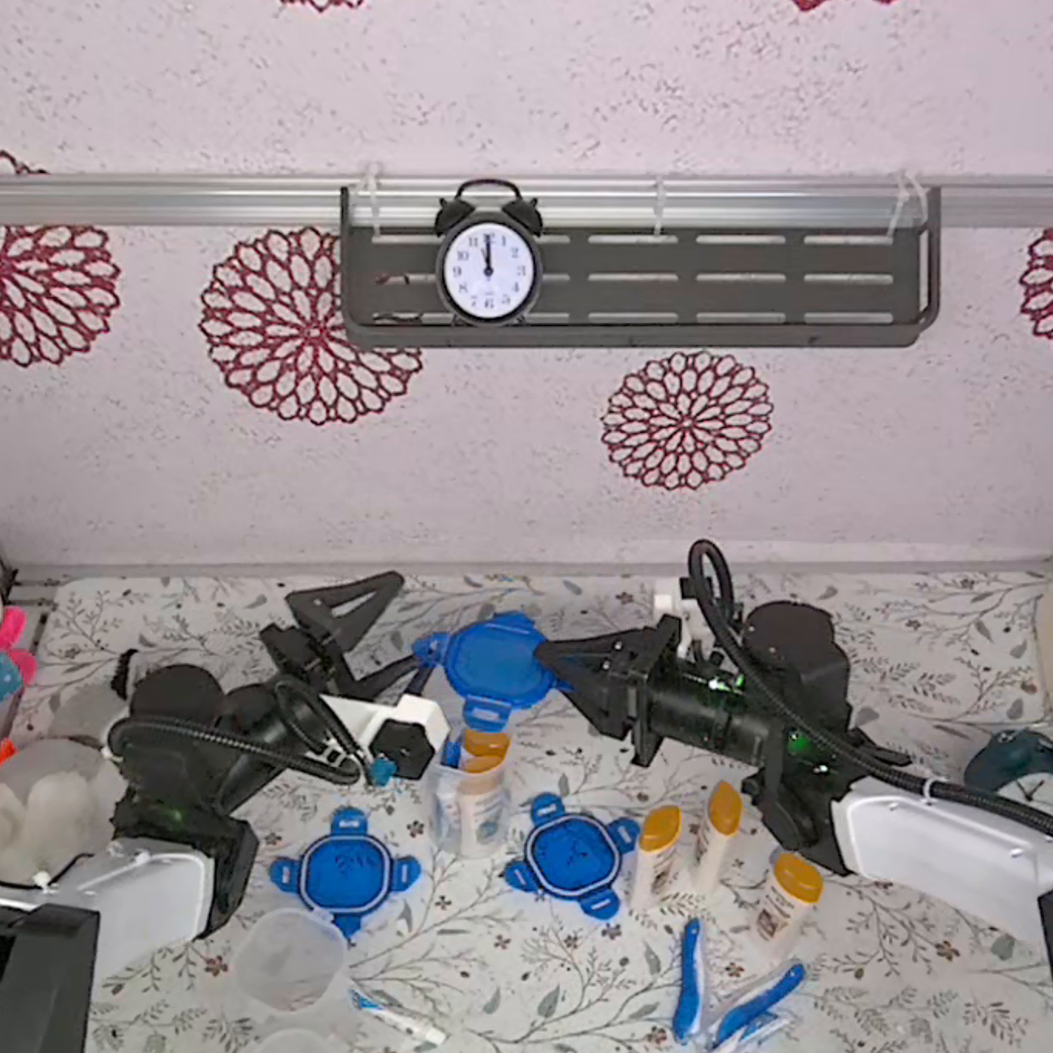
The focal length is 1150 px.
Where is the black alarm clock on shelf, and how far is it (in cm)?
(490, 232), 91.0 cm
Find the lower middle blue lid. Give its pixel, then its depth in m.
(577, 857), 1.020 m
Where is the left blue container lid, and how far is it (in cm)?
(350, 874), 101.2 cm
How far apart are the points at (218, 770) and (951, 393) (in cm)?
81.3
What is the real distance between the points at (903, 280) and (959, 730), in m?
0.425
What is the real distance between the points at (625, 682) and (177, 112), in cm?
57.5
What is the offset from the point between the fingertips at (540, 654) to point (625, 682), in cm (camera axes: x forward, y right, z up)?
-8.0, 5.4, -2.1
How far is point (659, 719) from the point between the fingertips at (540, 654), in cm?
11.1
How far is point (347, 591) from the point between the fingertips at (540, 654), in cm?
15.4
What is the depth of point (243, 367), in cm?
109.1
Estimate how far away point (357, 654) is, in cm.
77.2
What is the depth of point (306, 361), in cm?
108.9
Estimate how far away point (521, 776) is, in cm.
107.5
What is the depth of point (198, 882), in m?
0.685
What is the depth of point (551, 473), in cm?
120.8
